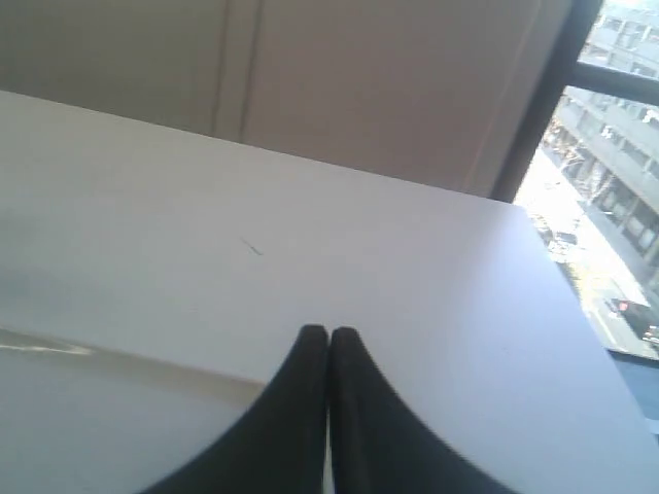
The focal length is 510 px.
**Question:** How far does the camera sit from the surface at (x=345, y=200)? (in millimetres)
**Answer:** 620 mm.

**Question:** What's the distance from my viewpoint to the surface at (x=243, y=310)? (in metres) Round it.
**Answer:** 0.41 m.

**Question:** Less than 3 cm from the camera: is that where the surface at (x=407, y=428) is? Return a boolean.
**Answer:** False

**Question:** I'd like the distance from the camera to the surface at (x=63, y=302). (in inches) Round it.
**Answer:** 15 in.

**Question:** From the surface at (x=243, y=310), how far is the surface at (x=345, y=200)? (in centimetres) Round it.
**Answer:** 25 cm.

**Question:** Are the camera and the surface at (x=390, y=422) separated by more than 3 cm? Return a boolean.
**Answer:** True

